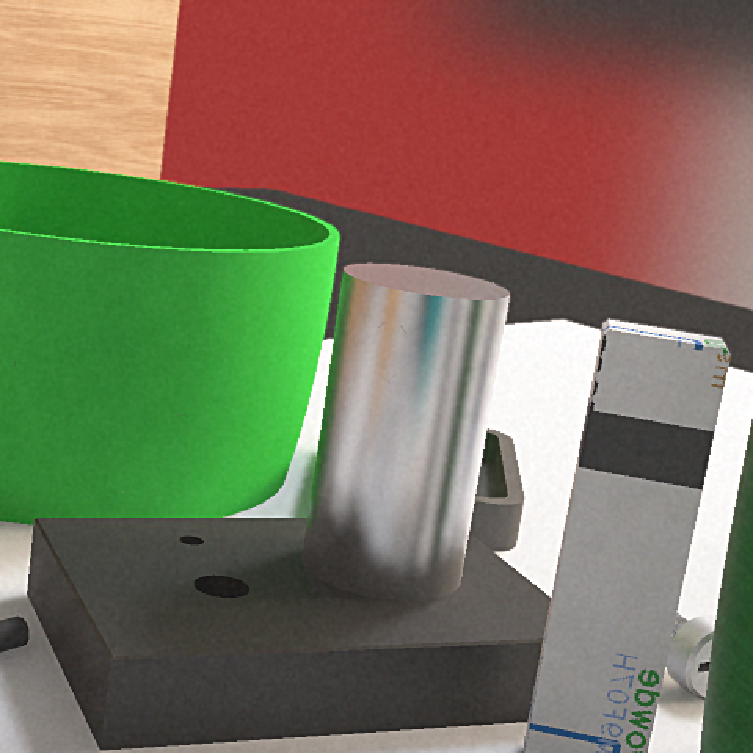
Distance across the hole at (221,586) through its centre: 1.0 cm
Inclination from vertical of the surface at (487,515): 0°
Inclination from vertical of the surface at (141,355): 2°
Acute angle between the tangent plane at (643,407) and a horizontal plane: 90°
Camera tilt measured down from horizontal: 13°
